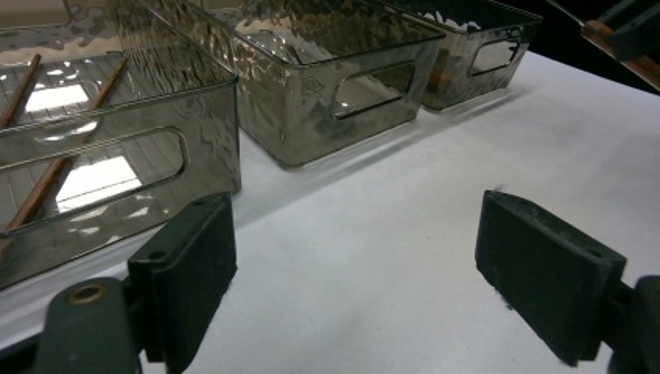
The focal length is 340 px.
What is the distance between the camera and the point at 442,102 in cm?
32.5

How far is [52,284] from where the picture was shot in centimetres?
15.6

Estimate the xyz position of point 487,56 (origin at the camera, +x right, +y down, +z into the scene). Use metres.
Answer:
(0.155, -0.128, 0.329)

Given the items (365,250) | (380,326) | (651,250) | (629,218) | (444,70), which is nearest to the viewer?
(380,326)

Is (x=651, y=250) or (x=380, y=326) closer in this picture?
(x=380, y=326)

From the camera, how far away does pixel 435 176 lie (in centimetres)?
25.3

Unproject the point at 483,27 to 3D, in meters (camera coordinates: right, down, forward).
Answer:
(0.184, -0.192, 0.402)

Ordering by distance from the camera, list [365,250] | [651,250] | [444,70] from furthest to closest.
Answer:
[444,70], [651,250], [365,250]

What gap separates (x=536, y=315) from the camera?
7.9 centimetres

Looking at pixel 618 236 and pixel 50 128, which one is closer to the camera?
pixel 50 128

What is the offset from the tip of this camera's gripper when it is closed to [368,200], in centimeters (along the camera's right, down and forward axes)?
(1.6, 0.1, 11.2)

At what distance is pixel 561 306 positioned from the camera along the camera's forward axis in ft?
0.235

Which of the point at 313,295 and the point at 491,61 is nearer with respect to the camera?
the point at 313,295

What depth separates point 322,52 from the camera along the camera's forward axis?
1.291ft

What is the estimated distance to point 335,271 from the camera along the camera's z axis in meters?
0.180

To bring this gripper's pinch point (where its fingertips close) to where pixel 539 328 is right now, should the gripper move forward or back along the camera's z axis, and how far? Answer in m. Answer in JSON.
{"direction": "back", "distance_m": 0.035}

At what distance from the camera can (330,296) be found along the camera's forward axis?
168 mm

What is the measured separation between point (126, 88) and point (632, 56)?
0.380 m

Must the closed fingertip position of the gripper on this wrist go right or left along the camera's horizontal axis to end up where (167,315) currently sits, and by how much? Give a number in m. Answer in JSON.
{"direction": "left", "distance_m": 0.040}

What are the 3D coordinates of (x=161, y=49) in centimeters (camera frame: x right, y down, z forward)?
(-12.5, -10.2, 24.8)

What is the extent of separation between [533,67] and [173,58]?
1.520ft

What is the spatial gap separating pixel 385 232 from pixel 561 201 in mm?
145

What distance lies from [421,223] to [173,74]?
0.202 meters

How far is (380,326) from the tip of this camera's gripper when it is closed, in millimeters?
76

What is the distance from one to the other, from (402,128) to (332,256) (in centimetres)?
15.8

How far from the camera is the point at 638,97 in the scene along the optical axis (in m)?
0.431

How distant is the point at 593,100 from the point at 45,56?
59.5 cm
